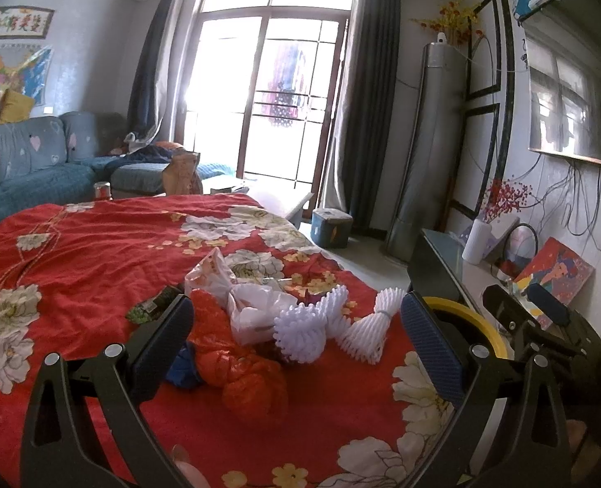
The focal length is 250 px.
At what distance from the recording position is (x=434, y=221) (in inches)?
71.94

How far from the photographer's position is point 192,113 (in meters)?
2.367

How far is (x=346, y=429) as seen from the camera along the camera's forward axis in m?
0.183

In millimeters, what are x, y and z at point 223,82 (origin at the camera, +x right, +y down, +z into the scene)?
(-809, -1687, 2195)

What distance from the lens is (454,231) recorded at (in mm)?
1662

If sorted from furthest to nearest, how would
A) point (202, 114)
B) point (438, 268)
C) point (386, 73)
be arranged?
point (202, 114) → point (386, 73) → point (438, 268)

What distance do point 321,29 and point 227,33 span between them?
101.6 centimetres

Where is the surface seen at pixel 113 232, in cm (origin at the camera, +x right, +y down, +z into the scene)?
(-39.2, -1.7, 42.7)

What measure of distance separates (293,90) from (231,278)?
95.75 inches

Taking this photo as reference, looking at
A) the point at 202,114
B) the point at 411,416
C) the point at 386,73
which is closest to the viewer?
the point at 411,416

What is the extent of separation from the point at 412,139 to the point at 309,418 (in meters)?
1.991

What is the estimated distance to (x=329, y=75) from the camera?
80.12 inches

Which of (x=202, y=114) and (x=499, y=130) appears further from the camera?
(x=202, y=114)

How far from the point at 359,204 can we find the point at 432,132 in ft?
2.870

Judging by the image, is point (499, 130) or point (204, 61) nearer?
point (499, 130)

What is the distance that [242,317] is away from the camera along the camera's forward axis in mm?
212

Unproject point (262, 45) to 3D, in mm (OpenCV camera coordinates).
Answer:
(-369, -1974, 1938)

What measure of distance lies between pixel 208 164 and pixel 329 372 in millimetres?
2046

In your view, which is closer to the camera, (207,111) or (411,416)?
(411,416)

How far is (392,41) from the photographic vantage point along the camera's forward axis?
1.536 m

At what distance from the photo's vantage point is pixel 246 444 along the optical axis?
158mm

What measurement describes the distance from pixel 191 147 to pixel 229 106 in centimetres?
63.4

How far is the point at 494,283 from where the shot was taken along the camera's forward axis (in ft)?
2.682
